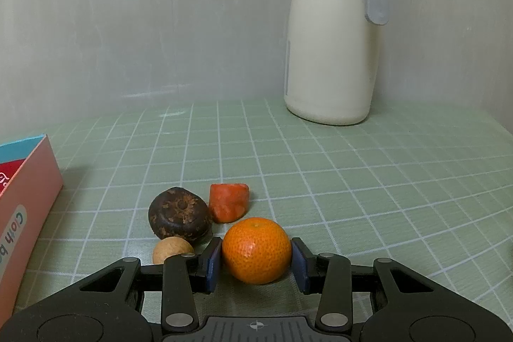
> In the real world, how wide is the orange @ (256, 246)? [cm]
3.4 cm.
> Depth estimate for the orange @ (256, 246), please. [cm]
12.2 cm.
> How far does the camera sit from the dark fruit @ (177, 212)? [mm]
164 mm.
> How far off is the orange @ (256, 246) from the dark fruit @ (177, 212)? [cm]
6.6 cm.
